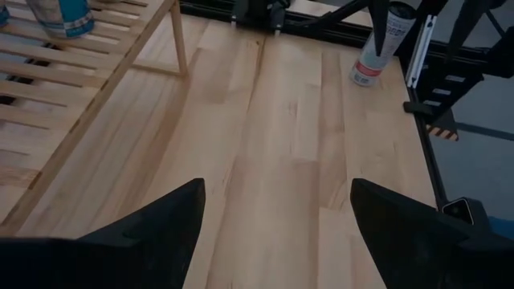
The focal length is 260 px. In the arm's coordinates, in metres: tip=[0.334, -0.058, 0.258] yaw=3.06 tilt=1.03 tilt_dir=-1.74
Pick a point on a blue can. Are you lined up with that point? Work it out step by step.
Blue can: at (63, 15)
Spot straight below the gripper: below the picture
Error right in the picture ~ -0.207 m
Error up in the picture ~ 0.219 m
Picture right, in the arm's axes = (cos(yaw), sin(yaw)) = (cos(3.06), sin(3.06)) = (-0.997, 0.082)
Picture up, in the arm's axes = (-sin(yaw), cos(yaw)) = (-0.082, -0.997)
Move = error right * picture right + error up * picture up = -0.207 * (-0.997, 0.082) + 0.219 * (-0.082, -0.997) = (0.188, -0.235) m
New position = tip + move = (0.334, -0.058) + (0.188, -0.235) = (0.522, -0.293) m
Length of the move = sqrt(0.188**2 + (-0.235)**2) = 0.301 m
Lined up (within 0.02 m)? 0.301 >= 0.02, so no
